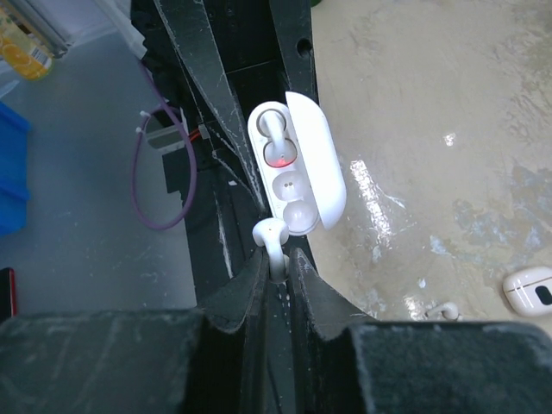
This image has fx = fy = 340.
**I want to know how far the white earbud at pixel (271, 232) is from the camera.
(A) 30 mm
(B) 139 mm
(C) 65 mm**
B

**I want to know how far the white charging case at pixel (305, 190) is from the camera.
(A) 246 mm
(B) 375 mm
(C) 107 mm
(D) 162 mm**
D

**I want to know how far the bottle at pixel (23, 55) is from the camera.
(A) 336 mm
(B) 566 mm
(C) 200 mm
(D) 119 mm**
B

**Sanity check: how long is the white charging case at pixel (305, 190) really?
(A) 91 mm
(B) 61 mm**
B

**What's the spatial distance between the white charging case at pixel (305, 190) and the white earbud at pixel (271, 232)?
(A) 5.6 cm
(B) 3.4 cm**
B

